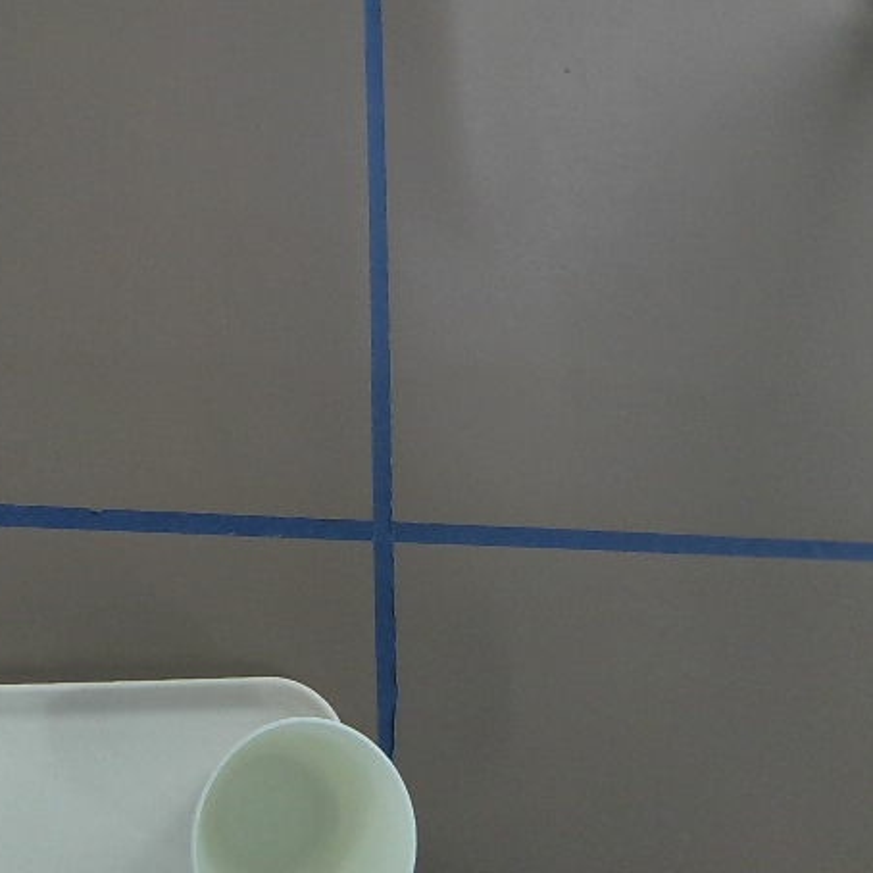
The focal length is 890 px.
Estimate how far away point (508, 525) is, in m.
0.437
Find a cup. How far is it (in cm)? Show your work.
Pixel: (306, 797)
Endpoints: (202, 795), (408, 795)
Size in the image = 408 - 202 = 206 px
Actual size ≈ 8.7 cm
Distance from the camera = focal length · actual size / size in the image = 890 · 8.7 / 206 = 37.6 cm
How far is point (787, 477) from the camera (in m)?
0.476
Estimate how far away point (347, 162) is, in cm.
48.5
